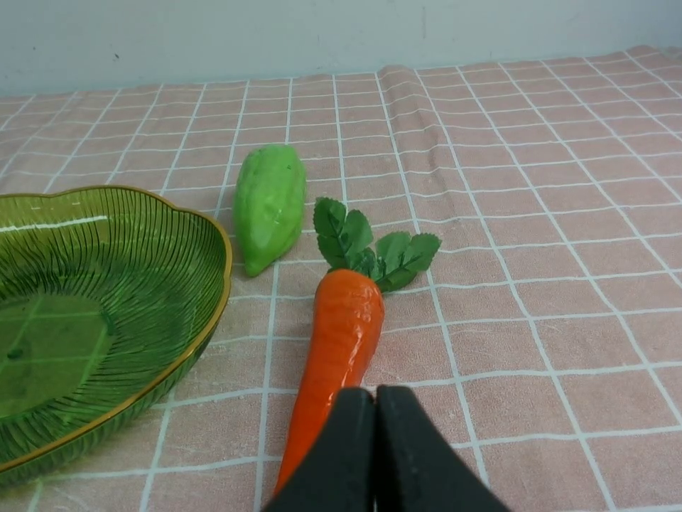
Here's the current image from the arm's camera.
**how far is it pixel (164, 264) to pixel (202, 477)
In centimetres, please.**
Around 15.8 cm.

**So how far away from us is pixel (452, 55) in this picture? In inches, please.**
Around 28.8 in.

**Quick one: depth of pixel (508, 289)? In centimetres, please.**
Around 38.3 cm.

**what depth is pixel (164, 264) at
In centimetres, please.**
Around 40.0 cm.

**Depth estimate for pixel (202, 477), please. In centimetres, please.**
Around 28.1 cm.

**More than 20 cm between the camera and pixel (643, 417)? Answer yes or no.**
Yes.

